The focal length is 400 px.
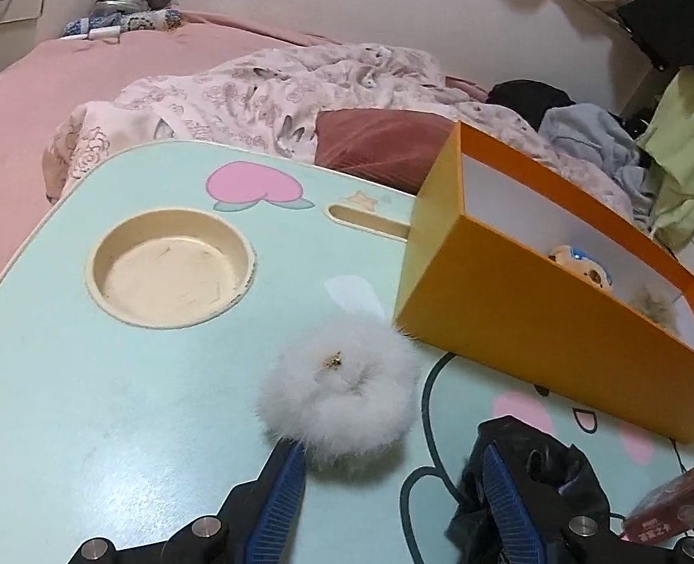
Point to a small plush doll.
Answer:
(583, 266)

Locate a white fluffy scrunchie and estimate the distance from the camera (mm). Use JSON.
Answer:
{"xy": [339, 396], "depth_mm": 117}

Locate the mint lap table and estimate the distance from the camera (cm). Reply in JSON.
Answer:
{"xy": [69, 432], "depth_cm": 10.3}

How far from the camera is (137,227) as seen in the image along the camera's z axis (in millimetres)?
184

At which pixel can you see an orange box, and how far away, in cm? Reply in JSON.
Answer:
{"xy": [544, 328], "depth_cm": 15.6}

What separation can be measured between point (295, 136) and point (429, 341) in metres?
0.454

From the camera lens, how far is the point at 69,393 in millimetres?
112

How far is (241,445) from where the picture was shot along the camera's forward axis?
0.121 metres

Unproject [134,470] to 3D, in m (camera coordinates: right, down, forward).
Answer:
(-0.069, 0.055, 0.103)

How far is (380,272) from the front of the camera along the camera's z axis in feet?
0.682

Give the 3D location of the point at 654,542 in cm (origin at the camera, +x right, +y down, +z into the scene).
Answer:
(14.2, 11.5, 11.4)

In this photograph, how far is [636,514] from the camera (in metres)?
0.129

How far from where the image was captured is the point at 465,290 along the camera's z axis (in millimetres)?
155

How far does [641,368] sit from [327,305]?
0.518 ft

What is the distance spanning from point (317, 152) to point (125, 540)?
378 millimetres

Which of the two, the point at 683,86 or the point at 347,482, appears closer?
the point at 347,482

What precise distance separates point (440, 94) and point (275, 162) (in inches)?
33.99

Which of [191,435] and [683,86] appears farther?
[683,86]

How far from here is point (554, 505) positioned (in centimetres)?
7.1

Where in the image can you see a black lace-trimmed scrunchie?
[563,484]

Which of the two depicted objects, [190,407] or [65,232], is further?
[65,232]

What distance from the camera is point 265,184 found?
23.5cm
